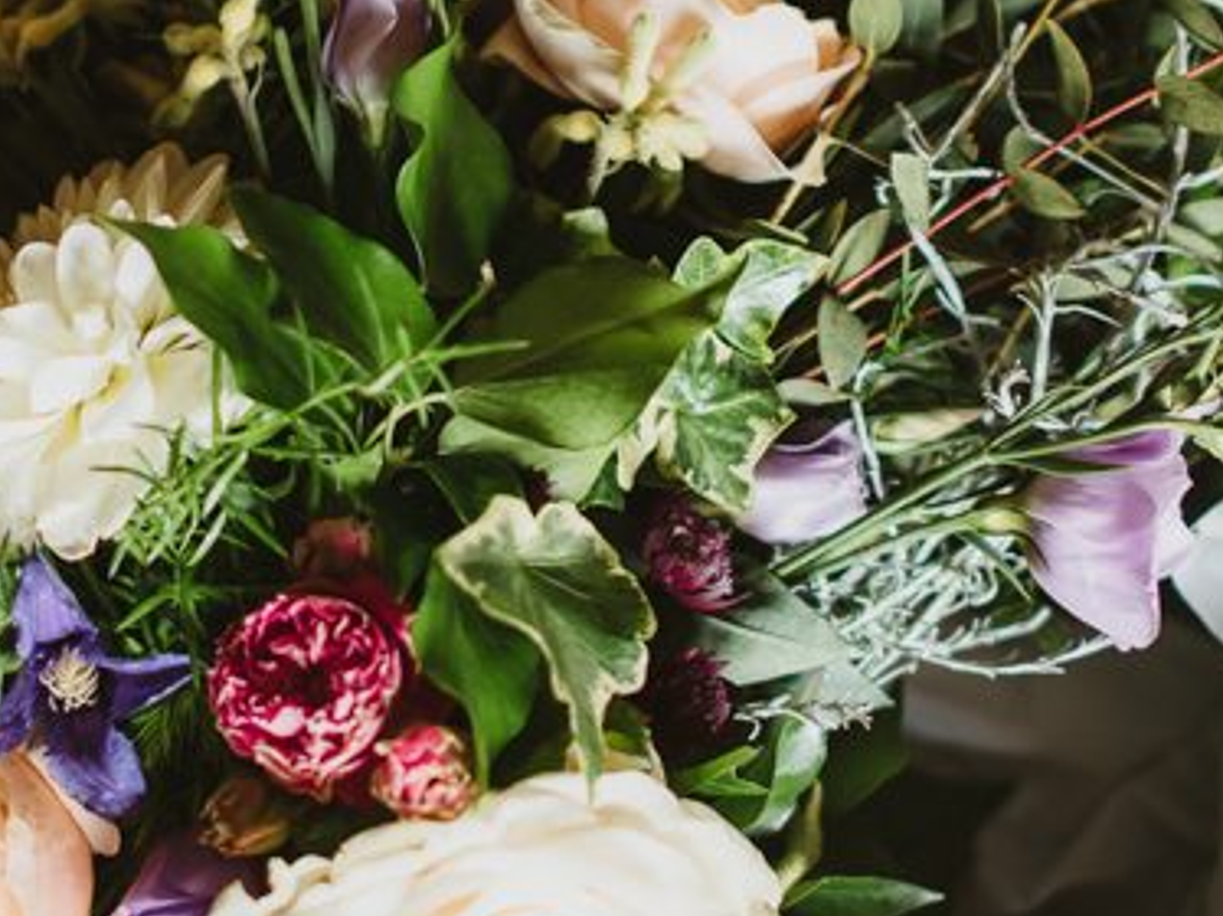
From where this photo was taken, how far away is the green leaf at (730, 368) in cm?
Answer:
roughly 50.0 cm
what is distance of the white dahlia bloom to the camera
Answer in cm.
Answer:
roughly 47.1 cm
